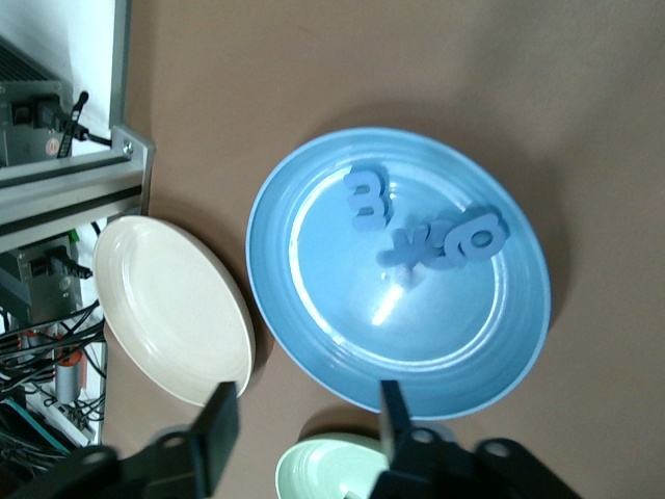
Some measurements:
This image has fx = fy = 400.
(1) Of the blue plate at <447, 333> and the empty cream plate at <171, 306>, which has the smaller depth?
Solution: blue plate
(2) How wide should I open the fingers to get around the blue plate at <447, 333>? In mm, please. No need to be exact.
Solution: 191
